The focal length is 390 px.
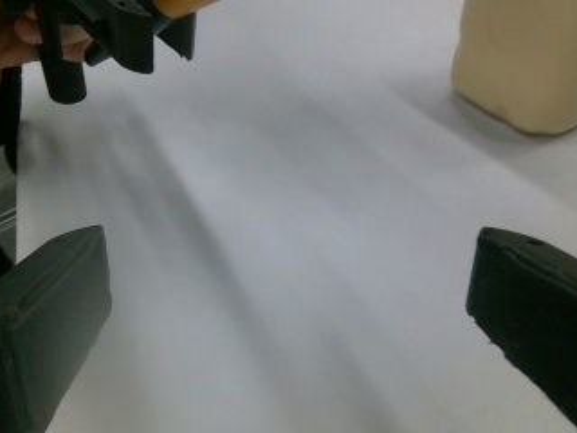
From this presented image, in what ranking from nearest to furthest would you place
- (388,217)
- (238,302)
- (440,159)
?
(238,302) < (388,217) < (440,159)

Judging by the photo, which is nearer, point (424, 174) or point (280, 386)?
point (280, 386)

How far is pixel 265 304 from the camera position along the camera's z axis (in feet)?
0.639

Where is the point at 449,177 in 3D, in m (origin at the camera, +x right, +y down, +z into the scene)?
(0.091, -0.022, 0.231)

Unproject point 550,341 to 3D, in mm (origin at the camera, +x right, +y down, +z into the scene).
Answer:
(47, 23, 75)

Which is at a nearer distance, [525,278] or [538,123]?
[525,278]

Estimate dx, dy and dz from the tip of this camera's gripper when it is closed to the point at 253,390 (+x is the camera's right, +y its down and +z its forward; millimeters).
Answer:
(-14, 70, 57)

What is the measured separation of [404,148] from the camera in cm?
25.0

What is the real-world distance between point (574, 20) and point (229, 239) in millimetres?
193

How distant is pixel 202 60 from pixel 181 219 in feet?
0.621

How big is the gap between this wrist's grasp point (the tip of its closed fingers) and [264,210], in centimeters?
12.2

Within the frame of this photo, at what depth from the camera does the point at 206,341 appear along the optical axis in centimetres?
18.6

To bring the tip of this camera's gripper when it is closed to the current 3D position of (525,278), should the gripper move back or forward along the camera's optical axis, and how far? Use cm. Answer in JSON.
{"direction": "back", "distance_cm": 3.4}

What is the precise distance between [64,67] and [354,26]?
0.810 feet

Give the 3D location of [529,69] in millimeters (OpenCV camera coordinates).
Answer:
(125, -77, 215)

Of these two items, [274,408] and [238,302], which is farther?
[238,302]

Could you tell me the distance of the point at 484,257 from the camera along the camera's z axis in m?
0.089

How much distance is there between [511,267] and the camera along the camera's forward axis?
0.082 meters

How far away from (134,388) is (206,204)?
11.2cm

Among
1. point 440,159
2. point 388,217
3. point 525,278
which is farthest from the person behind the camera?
point 440,159

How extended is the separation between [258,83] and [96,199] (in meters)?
0.157

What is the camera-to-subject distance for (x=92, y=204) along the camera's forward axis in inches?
10.00

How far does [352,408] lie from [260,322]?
0.055 m

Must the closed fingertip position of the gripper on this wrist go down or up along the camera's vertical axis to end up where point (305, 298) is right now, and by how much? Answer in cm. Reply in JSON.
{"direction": "down", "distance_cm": 3.4}

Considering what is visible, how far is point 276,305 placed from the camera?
0.636 feet

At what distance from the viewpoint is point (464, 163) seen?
9.33 inches

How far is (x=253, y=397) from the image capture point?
16.8cm
